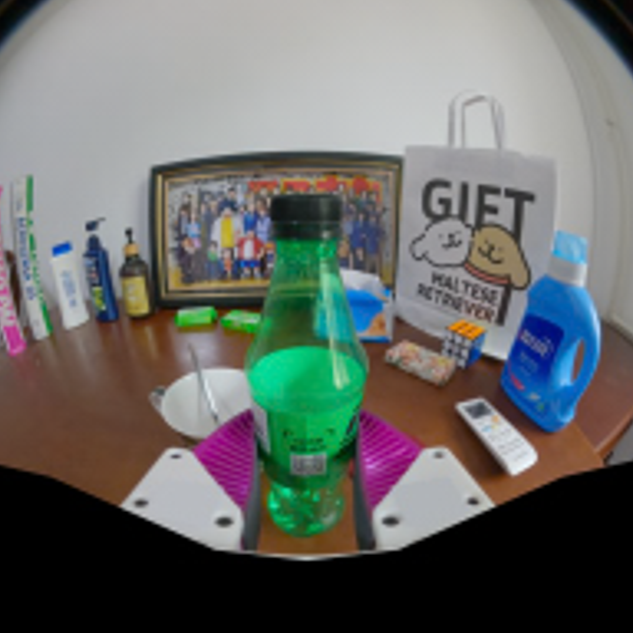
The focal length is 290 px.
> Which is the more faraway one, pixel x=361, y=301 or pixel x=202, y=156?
pixel x=202, y=156
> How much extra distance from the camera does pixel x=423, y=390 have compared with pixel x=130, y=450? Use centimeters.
12.4
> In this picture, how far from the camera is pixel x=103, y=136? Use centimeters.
51.8
